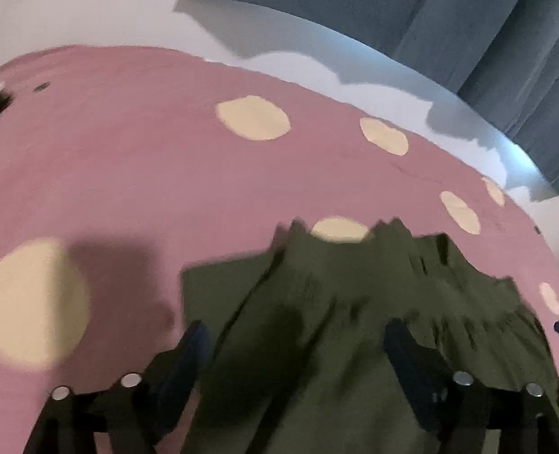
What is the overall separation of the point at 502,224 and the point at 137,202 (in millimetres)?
692

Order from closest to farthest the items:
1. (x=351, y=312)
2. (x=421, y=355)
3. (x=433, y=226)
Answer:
(x=421, y=355)
(x=351, y=312)
(x=433, y=226)

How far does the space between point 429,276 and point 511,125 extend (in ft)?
2.330

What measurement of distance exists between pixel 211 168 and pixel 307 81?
0.508m

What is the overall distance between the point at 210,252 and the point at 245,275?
1.36 inches

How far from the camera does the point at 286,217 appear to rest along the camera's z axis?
0.850 ft

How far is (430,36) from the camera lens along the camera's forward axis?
44.3 cm

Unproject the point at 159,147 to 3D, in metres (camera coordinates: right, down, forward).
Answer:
(-0.125, -0.085, 0.261)

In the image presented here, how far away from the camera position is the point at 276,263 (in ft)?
0.687

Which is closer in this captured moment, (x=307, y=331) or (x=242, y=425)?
(x=242, y=425)

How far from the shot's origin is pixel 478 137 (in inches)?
27.85

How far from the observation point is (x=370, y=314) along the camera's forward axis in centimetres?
20.2

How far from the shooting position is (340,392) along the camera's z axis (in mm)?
150

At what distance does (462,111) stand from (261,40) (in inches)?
24.01

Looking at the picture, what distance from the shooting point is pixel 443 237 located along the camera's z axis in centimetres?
31.0

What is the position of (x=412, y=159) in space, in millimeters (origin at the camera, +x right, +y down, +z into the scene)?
(245, -130, 460)

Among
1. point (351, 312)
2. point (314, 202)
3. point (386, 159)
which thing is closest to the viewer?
point (351, 312)

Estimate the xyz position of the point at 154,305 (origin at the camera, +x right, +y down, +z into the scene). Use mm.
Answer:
(-84, 50, 164)

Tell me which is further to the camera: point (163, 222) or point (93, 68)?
point (93, 68)

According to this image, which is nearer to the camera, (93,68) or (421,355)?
(421,355)

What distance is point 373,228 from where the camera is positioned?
0.971 feet

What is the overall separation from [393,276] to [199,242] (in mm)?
172

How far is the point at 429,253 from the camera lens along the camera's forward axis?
0.983 feet
